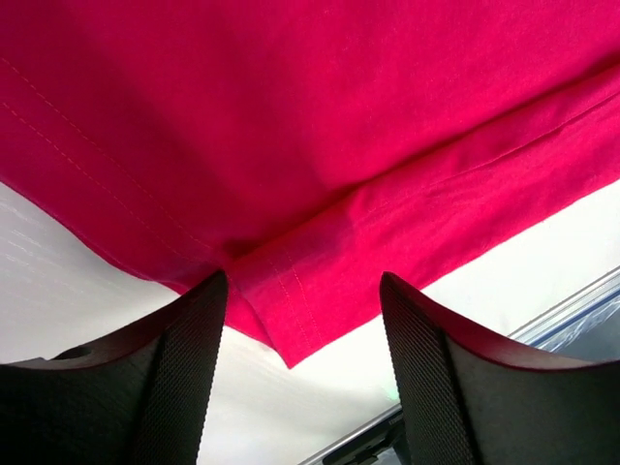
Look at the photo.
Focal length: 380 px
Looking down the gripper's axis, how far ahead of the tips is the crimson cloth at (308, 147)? 0.7 in
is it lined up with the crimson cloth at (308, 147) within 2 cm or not no
